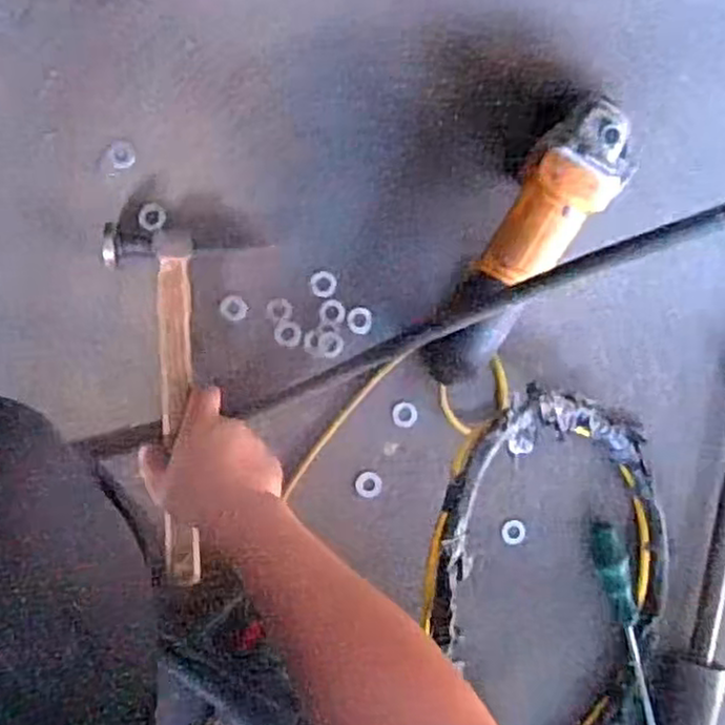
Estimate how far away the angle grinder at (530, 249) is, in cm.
65.3
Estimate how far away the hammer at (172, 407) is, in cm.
64.1
